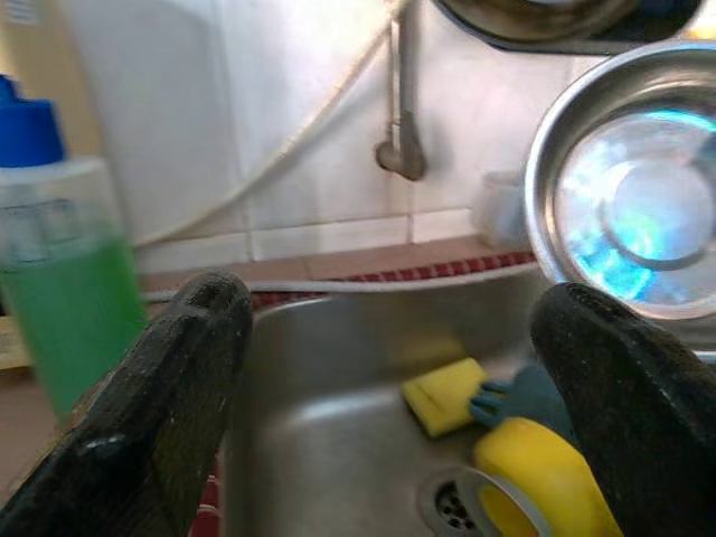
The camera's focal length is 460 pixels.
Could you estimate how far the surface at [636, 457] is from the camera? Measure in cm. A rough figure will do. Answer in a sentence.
Relative to the camera, the surface at [636, 457] sits at a depth of 7 cm.
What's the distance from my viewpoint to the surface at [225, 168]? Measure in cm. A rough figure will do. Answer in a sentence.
Along the camera's viewing axis, the surface at [225, 168] is 45 cm out.
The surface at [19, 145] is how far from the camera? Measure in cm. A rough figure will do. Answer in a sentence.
From where the picture was taken, the surface at [19, 145] is about 20 cm away.
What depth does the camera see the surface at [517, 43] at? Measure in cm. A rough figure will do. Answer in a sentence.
The depth of the surface at [517, 43] is 46 cm.
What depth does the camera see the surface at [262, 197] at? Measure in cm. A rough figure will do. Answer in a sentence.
The scene depth at the surface at [262, 197] is 48 cm.
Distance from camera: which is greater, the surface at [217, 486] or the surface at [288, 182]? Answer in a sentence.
Of the surface at [217, 486] and the surface at [288, 182], the one sitting further away is the surface at [288, 182].
